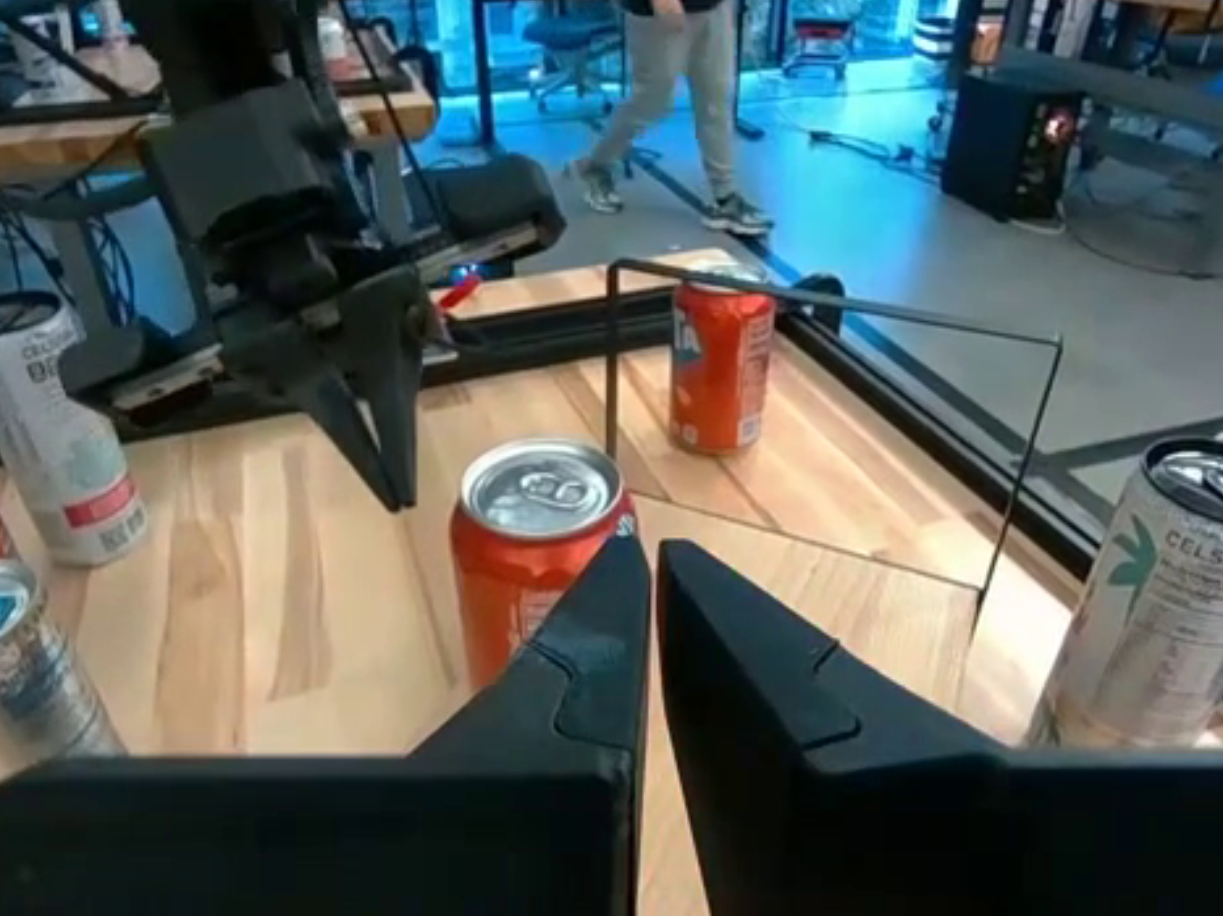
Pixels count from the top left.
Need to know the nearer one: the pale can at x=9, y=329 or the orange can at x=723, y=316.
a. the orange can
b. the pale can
b. the pale can
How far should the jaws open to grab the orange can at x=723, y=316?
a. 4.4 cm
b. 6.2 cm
b. 6.2 cm
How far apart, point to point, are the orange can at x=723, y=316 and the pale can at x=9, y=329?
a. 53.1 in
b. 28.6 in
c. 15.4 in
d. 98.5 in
c. 15.4 in
